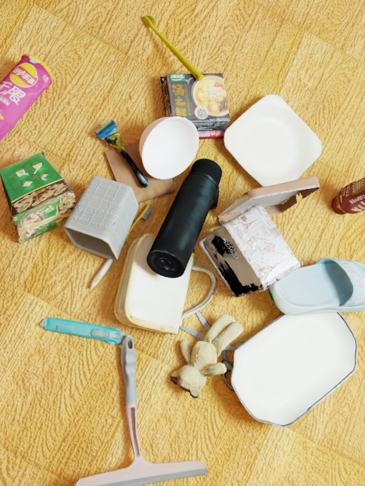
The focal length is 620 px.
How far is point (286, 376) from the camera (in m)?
1.099
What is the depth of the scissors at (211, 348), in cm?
112.3
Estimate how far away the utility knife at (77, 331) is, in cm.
108.7
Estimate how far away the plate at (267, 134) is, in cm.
120.5
